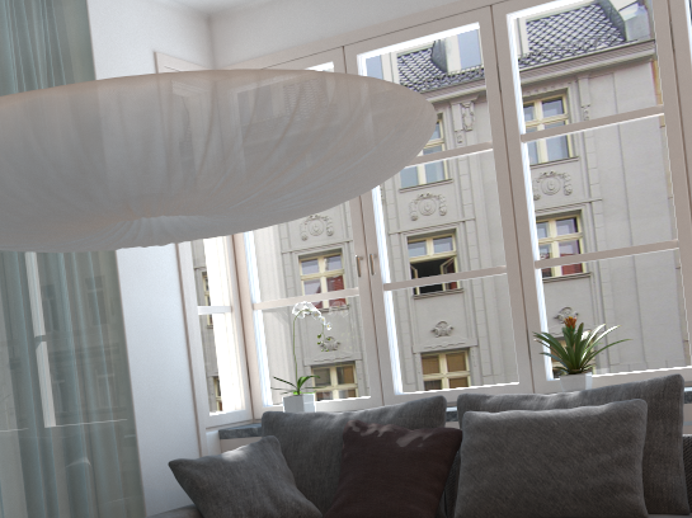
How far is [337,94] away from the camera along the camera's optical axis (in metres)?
2.34

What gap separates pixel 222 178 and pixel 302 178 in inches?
8.5

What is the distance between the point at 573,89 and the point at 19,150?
60.7 m

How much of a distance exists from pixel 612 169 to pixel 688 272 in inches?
2239

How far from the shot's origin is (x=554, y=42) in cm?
6151

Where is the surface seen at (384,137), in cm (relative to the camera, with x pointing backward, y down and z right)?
(-256, -27, 8)

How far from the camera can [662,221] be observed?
192 feet

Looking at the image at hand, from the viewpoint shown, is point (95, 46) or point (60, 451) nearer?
point (60, 451)

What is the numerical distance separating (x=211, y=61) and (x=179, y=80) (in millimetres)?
3443

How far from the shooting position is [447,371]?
209 feet

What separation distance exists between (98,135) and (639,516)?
93.0 inches

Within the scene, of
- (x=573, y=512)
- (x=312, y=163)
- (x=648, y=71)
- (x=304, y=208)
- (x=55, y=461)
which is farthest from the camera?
(x=648, y=71)

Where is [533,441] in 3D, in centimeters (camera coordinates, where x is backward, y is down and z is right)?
(-397, 64, 66)

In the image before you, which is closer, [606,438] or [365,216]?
[606,438]

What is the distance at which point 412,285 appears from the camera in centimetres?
507

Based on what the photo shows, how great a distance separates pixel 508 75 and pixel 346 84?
2668mm

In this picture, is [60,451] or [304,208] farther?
[60,451]

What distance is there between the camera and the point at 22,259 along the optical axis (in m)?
4.08

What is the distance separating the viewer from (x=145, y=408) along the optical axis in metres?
4.62

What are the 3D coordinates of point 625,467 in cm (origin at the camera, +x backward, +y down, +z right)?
(-380, 70, 93)

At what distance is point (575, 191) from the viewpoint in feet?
200

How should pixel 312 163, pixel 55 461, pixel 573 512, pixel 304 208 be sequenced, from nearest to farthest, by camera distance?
pixel 312 163
pixel 304 208
pixel 573 512
pixel 55 461

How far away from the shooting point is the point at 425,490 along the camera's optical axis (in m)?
4.07
